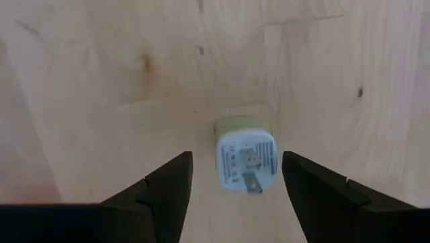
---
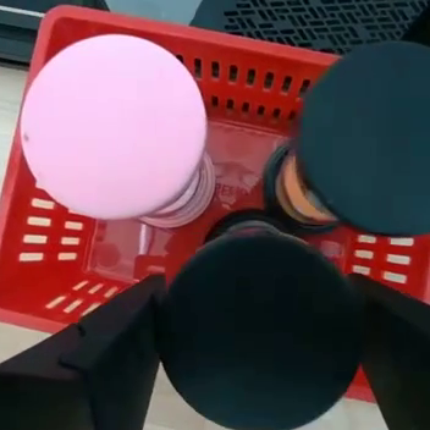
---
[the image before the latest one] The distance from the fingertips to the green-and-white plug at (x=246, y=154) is 6mm.
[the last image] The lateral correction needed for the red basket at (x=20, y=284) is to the left.
